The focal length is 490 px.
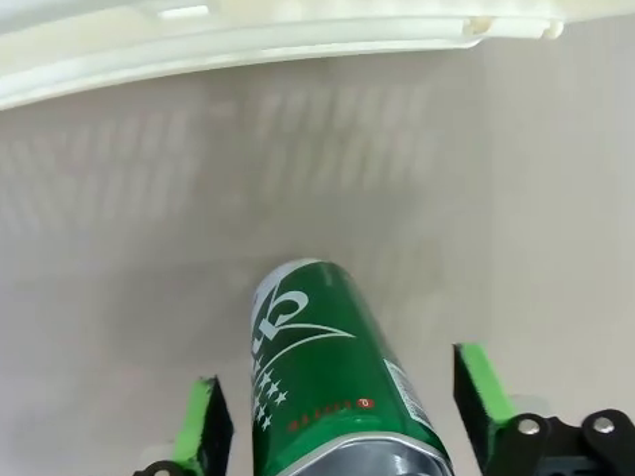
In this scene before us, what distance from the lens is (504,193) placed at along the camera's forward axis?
23.2 centimetres

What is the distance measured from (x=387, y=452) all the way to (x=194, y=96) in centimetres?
16.6

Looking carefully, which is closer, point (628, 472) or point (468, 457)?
point (628, 472)

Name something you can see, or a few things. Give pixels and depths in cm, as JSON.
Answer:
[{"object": "can", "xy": [335, 405], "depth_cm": 11.0}]

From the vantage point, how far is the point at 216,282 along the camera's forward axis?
22.8 centimetres

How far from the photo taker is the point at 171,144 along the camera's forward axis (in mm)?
208

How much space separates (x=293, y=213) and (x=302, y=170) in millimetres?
20

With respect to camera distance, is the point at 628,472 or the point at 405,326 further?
the point at 405,326

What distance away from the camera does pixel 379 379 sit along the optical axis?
0.120 m

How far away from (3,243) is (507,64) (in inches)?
10.45

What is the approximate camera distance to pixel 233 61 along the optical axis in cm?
18.9

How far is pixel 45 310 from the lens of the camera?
0.222 metres

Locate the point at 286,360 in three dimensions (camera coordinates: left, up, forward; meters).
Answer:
(0.009, -0.036, 0.139)

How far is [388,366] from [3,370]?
0.222 meters

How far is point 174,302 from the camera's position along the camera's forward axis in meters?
0.228

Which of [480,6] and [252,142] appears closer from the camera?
[480,6]

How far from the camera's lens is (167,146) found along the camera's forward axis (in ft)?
0.683

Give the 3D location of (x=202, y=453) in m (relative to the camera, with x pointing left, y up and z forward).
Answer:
(0.027, -0.052, 0.107)
